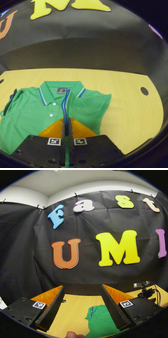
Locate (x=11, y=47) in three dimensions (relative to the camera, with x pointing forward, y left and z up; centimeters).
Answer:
(21.7, 39.3, 25.4)

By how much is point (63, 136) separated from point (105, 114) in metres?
0.167

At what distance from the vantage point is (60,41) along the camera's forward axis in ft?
0.805

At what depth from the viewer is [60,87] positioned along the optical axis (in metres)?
0.273

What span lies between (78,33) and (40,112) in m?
0.334

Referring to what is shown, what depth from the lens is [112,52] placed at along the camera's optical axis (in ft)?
0.927

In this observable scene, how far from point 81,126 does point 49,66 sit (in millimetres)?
373

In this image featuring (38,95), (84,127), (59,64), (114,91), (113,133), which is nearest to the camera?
(84,127)

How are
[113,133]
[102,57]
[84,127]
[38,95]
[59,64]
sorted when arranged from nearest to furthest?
[84,127] < [113,133] < [38,95] < [102,57] < [59,64]

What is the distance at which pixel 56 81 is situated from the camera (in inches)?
11.71

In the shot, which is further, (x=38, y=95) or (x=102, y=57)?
(x=102, y=57)

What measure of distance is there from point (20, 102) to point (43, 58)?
26.1 centimetres

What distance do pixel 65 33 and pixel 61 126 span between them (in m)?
0.325

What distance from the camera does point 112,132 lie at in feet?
0.523

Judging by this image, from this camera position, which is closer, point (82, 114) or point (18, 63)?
point (82, 114)

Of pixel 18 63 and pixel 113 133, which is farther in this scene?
pixel 18 63

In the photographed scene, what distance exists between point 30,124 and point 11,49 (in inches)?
18.31

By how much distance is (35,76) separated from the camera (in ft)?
1.076

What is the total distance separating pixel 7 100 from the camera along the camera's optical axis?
18.7cm

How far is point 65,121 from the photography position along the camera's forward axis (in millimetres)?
123

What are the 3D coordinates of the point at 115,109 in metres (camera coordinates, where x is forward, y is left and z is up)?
(0.220, -0.108, -0.092)

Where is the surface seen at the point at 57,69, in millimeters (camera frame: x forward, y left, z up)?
(377, 140, 91)

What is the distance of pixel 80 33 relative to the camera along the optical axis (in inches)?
8.69
